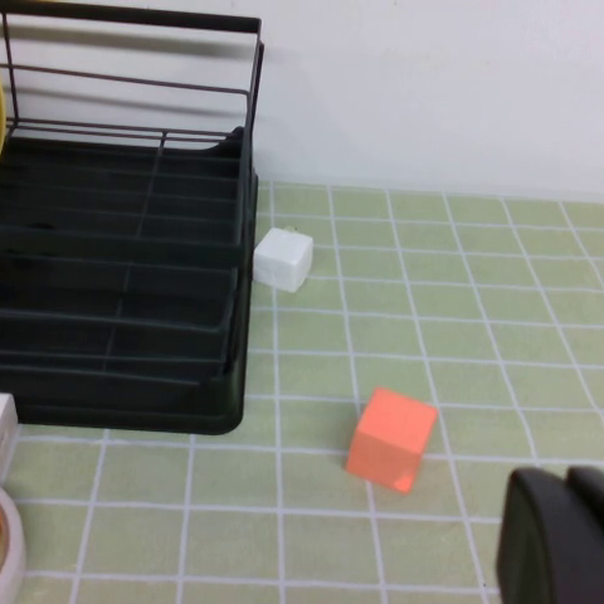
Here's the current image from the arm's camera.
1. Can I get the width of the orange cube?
About 3.7 cm.
